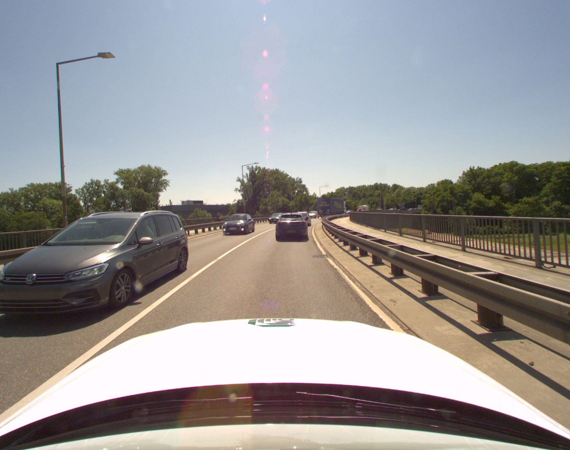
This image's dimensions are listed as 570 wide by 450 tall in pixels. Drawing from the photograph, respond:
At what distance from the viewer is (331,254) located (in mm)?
9543

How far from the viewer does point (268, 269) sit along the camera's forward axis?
7420 mm

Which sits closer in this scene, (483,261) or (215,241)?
(483,261)

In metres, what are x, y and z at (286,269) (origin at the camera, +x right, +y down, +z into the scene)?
(0.02, 1.16, 7.57)

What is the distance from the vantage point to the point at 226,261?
8.89 metres

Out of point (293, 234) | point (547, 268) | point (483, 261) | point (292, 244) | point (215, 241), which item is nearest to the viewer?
point (547, 268)

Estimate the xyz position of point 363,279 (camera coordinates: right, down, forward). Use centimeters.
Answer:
(157, 109, 596)

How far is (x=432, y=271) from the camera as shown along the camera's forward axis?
4.18m

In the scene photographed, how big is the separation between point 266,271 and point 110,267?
11.8ft

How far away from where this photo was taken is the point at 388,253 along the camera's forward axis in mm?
5837

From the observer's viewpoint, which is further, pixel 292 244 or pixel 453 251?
pixel 292 244

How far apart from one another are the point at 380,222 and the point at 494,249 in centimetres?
839

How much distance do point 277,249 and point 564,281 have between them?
800 centimetres

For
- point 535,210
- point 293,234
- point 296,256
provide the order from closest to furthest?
1. point 296,256
2. point 293,234
3. point 535,210

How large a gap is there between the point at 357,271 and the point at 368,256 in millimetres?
1744

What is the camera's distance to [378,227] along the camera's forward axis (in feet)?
55.2

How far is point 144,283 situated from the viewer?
531 cm

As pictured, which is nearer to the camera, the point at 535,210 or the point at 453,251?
the point at 453,251

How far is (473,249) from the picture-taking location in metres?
8.32

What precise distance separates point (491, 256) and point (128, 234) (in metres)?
8.76

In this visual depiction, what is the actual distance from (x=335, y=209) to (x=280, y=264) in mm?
50090

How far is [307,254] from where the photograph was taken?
10.0 m

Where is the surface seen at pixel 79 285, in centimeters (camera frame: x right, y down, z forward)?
(-335, 96, 444)
